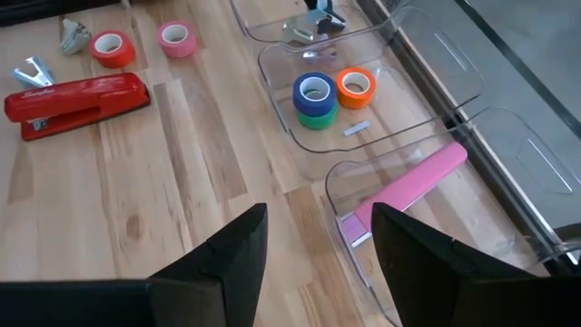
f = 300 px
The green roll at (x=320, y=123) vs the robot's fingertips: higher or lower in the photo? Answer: higher
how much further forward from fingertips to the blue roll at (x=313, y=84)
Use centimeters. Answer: approximately 34.4 cm
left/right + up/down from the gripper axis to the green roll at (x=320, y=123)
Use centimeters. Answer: right by 2.6 cm and down by 4.1 cm
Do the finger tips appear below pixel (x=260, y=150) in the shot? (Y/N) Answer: Y
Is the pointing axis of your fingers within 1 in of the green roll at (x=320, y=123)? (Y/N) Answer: N
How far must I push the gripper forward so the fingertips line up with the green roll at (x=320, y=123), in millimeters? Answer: approximately 334 mm
